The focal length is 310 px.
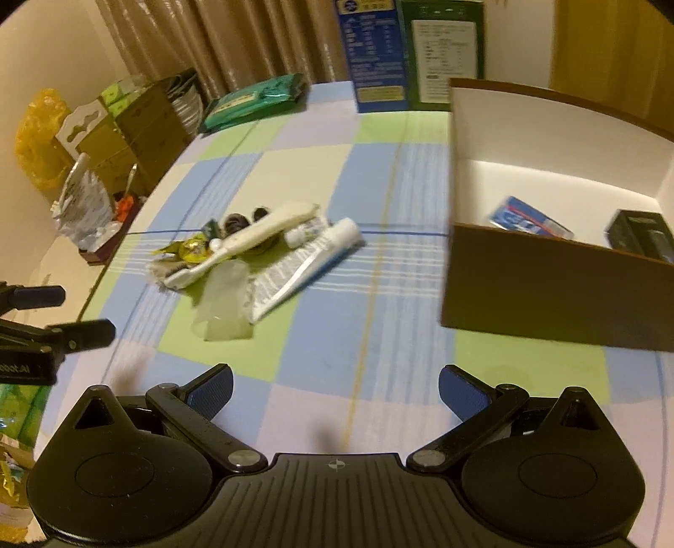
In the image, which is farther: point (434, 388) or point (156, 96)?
point (156, 96)

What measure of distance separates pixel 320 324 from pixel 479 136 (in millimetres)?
293

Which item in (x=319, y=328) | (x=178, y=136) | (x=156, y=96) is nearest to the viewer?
(x=319, y=328)

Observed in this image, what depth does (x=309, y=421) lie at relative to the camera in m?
0.233

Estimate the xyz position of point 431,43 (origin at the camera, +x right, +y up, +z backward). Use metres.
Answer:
(0.145, 0.368, -0.341)

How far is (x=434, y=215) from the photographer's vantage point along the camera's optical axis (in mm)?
322

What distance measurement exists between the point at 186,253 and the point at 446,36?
466 millimetres

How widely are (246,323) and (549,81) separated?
29.64 inches

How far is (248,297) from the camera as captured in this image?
30.4 centimetres

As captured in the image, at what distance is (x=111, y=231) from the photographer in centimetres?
86.2

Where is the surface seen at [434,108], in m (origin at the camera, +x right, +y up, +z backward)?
(0.168, 0.304, -0.437)

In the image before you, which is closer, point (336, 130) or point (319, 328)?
point (319, 328)

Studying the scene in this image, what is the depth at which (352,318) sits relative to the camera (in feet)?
0.906

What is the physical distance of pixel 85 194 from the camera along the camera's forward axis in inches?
32.50

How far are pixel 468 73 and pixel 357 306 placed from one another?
406 mm

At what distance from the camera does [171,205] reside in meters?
0.449

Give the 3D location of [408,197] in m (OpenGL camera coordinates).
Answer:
(0.086, 0.109, -0.344)

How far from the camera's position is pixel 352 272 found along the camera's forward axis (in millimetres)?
304

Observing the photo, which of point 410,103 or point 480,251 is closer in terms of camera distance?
point 480,251

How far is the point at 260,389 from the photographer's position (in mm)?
257

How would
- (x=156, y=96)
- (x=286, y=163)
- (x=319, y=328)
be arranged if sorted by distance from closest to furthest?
(x=319, y=328) < (x=286, y=163) < (x=156, y=96)

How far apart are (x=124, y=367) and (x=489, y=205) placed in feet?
1.487

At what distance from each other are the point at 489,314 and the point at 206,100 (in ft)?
5.437
